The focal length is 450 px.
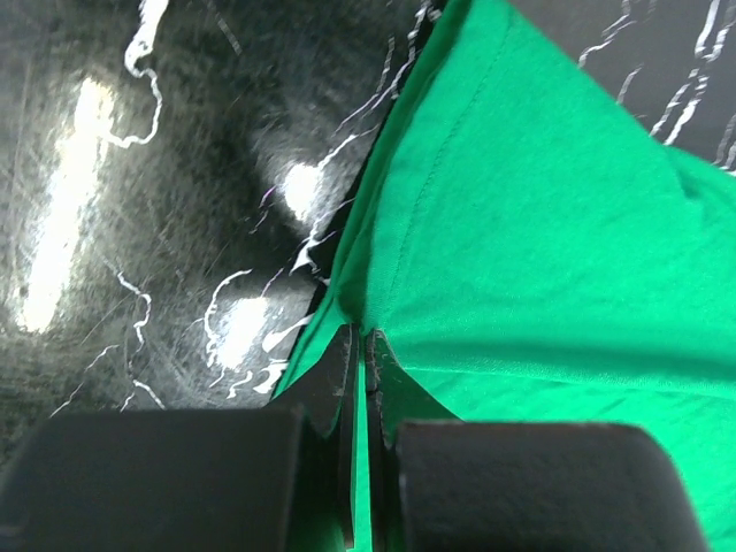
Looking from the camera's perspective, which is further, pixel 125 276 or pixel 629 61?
pixel 629 61

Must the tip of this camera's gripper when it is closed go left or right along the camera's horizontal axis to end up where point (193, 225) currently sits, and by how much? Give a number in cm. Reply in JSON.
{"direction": "left", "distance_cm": 5.4}

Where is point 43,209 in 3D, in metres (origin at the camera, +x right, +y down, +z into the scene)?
(-0.093, -0.020, 0.126)

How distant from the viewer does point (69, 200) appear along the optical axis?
128mm

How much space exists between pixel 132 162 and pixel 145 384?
7.8cm

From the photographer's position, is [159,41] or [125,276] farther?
[125,276]

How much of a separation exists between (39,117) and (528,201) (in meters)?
0.17

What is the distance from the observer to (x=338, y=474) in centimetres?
5.0

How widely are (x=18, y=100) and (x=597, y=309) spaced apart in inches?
9.51

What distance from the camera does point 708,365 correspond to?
27.4 cm

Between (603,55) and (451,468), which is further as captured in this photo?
(603,55)

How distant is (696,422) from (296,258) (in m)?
0.32

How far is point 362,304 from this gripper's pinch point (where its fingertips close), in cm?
1.8

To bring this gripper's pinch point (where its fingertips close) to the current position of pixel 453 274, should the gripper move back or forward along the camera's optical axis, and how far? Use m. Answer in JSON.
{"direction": "forward", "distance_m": 0.035}

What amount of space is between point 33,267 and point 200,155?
0.195 ft

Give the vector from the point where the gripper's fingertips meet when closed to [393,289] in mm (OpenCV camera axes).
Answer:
(11, -16, 25)

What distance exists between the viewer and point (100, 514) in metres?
0.03

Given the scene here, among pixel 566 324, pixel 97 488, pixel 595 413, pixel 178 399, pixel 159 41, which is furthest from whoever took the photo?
pixel 595 413

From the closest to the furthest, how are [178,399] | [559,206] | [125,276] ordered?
[125,276]
[178,399]
[559,206]

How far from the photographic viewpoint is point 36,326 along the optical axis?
0.455ft

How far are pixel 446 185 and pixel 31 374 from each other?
156 mm

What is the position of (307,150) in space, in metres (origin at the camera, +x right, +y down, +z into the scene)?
(-0.020, -0.042, 0.145)

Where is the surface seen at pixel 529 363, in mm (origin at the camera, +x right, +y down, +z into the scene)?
(79, 42, 222)

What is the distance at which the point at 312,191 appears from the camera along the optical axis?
0.15m

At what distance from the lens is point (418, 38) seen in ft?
0.47

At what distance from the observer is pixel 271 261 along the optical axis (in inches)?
6.15

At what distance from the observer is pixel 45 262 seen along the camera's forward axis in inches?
5.21
